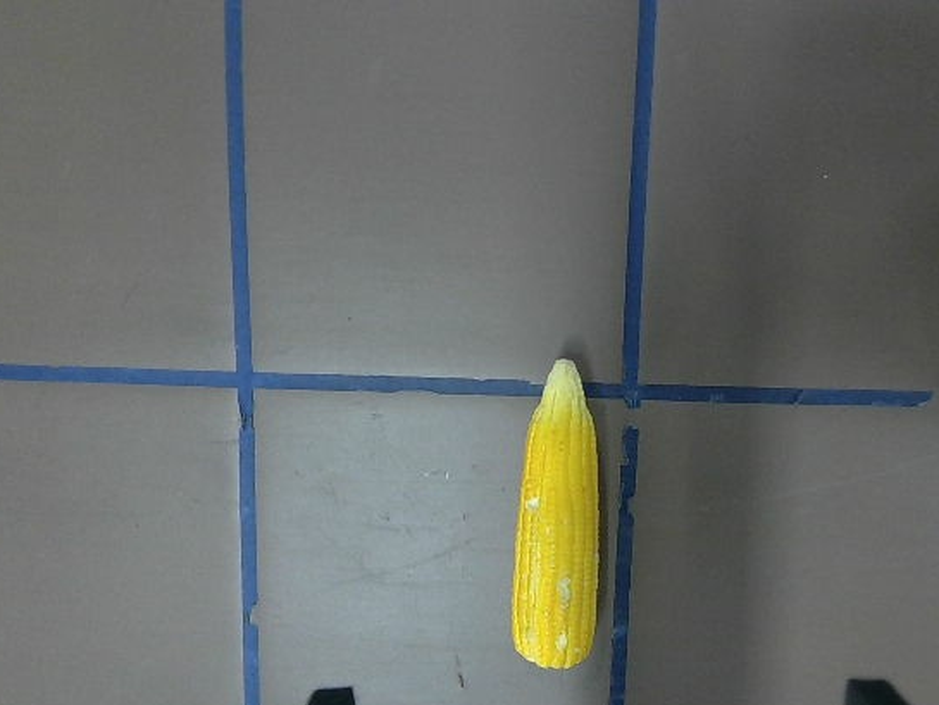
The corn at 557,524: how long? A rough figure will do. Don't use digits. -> seven inches
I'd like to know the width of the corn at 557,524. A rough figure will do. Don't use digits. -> two inches
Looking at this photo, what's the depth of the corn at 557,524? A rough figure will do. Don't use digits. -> eighteen inches
